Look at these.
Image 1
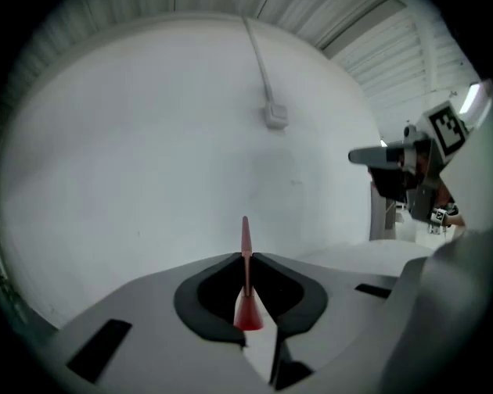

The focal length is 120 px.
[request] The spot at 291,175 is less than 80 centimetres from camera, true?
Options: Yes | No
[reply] Yes
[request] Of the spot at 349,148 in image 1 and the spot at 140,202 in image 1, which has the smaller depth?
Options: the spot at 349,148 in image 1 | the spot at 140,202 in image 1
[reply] the spot at 140,202 in image 1
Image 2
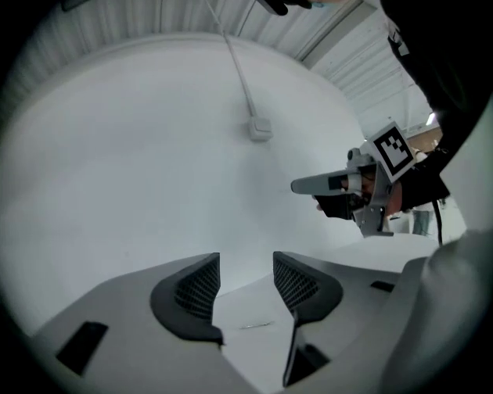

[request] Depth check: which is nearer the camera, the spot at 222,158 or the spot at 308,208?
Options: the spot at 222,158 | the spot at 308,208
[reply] the spot at 222,158
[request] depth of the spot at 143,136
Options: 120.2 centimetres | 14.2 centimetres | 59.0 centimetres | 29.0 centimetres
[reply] 29.0 centimetres
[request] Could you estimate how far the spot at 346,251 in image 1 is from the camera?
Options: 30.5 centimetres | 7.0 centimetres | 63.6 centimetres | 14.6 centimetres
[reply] 63.6 centimetres
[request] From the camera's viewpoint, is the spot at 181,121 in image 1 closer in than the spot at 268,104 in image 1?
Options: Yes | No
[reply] Yes
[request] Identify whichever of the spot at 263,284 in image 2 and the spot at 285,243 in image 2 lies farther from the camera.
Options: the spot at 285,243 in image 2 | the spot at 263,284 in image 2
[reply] the spot at 285,243 in image 2
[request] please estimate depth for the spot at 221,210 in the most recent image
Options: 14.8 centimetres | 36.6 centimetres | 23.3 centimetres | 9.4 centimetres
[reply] 36.6 centimetres
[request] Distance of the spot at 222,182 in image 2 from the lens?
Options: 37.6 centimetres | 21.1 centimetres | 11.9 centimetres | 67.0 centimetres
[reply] 37.6 centimetres
